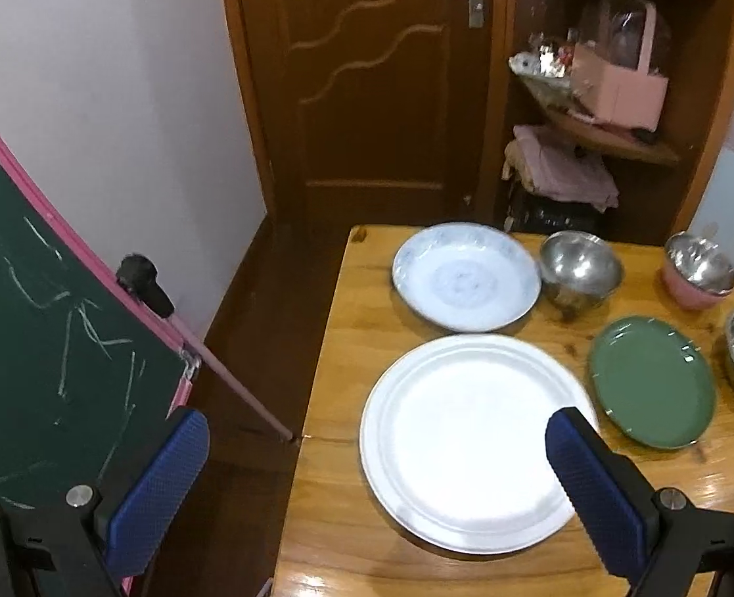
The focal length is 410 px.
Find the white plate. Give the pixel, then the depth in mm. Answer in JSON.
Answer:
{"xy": [468, 442], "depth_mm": 358}

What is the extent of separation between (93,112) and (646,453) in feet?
3.47

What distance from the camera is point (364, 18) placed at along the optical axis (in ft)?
3.46

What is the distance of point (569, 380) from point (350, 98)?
1.22m

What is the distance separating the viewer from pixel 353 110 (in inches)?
51.55

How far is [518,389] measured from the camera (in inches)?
15.36

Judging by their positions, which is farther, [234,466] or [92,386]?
[234,466]

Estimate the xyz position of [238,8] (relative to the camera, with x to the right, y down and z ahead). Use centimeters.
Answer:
(-42.9, -95.2, 103.4)

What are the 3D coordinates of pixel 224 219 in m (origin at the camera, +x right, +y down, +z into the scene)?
(-0.482, -0.264, 1.291)

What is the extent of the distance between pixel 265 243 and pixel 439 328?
1.27m

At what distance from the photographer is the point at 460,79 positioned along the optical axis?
1.17 metres

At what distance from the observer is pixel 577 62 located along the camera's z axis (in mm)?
819

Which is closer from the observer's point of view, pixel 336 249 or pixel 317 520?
pixel 317 520

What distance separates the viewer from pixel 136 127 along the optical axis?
0.78 meters

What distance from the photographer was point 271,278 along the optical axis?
1493mm

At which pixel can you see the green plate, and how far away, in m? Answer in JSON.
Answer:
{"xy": [652, 383], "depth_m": 0.368}

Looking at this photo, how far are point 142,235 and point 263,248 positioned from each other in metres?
0.72

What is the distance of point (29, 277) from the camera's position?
349 mm

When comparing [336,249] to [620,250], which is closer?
[620,250]
